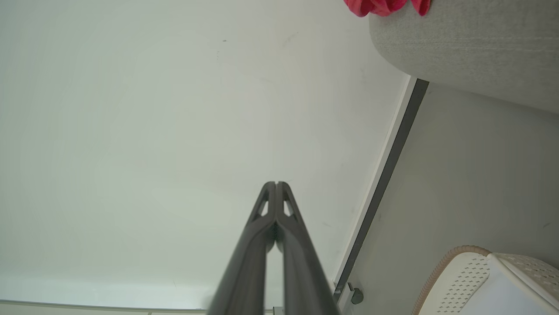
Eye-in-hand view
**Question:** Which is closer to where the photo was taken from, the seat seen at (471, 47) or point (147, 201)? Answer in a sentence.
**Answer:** The seat seen at (471, 47) is closer to the camera.

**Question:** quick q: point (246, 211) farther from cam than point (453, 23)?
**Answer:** Yes

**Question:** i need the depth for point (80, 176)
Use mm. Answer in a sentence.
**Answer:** It's roughly 695 mm from the lens.

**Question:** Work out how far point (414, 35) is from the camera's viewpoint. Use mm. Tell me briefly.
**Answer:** Roughly 235 mm.

